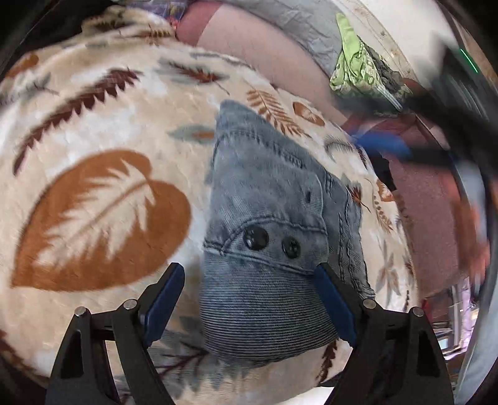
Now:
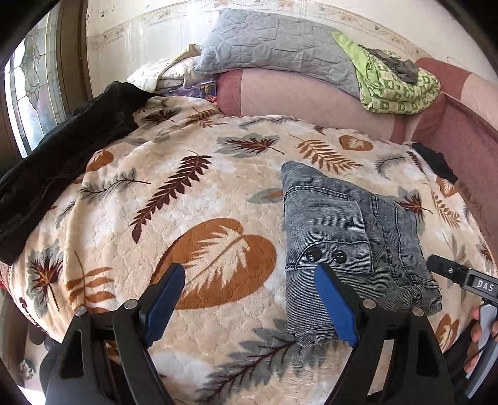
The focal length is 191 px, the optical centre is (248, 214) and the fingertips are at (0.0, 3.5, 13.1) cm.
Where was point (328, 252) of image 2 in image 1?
[277, 238]
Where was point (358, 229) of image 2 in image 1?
[314, 210]
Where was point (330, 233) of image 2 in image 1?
[280, 207]
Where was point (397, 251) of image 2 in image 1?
[346, 247]
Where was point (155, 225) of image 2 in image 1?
[42, 149]
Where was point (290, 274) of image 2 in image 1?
[212, 259]
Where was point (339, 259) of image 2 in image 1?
[292, 251]
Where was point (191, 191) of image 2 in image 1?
[101, 109]
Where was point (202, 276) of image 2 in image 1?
[81, 237]
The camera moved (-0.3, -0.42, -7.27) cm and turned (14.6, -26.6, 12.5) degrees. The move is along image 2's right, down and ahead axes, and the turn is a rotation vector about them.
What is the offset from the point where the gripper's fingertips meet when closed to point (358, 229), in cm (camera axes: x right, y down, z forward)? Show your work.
Same point in image 1: (314, 210)
Lens distortion: too large to triangulate
Estimated depth ~ 17.8 cm
Right of the camera ~ 11.6 cm
Down from the camera ~ 1.6 cm
Offset = (right, down, depth) - fingertips = (11.6, 1.6, 17.8) - (0.0, 3.5, 13.1) = (11.6, -1.9, 4.7) cm
Between the fingers? no
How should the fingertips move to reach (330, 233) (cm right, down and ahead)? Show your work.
Same point in image 1: (280, 207)
Lens distortion: too large to triangulate
Estimated depth ~ 17.6 cm
Right of the camera ~ 8.1 cm
Down from the camera ~ 1.9 cm
Offset = (right, down, depth) - fingertips = (8.1, 1.9, 17.6) - (0.0, 3.5, 13.1) = (8.1, -1.6, 4.5) cm
Between the fingers? no
